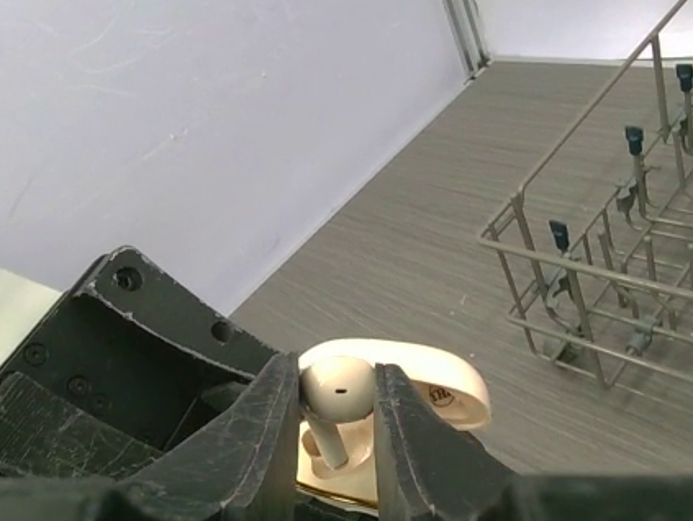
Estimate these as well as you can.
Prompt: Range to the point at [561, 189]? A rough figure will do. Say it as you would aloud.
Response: Sixty-three centimetres

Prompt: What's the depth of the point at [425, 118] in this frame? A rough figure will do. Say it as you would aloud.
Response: Ninety-three centimetres

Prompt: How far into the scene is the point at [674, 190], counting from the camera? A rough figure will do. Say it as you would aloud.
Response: Fifty-five centimetres

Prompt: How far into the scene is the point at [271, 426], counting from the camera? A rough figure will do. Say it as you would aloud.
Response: Ten centimetres

